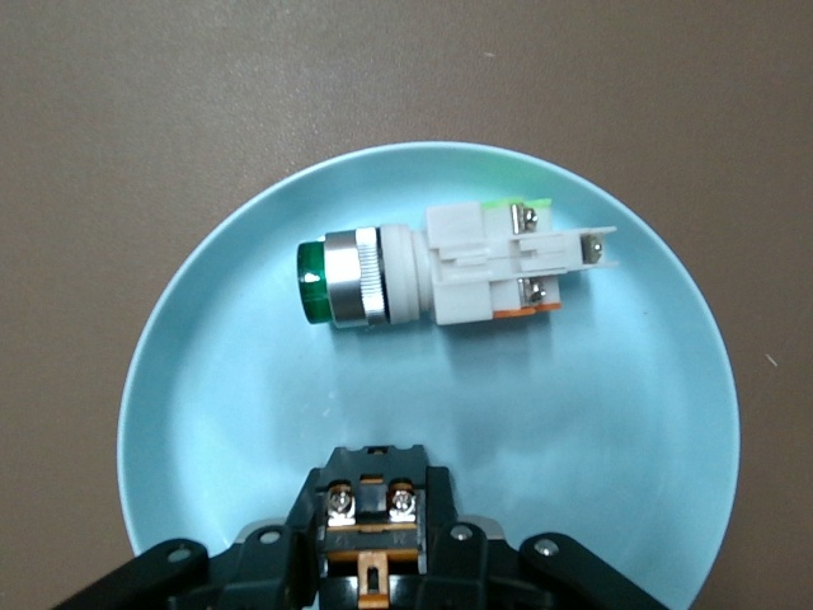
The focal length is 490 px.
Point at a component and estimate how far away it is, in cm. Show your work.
Position in the image: (487, 261)
Edge pixels: (298, 281), (602, 247)
Size in pixels = √((602 - 298)² + (281 - 247)²) = 306 px
True size ≈ 8.0 cm
Distance = focal length × true size / size in pixels = 490 × 8.0 / 306 = 12.8 cm
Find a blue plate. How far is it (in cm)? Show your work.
Position in the image: (582, 420)
Edge pixels: (143, 330), (735, 393)
Size in pixels = √((735 - 143)² + (393 - 330)²) = 595 px
True size ≈ 17.5 cm
Distance = focal length × true size / size in pixels = 490 × 17.5 / 595 = 14.4 cm
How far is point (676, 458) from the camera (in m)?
0.16
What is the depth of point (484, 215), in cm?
12.3
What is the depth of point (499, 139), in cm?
15.7
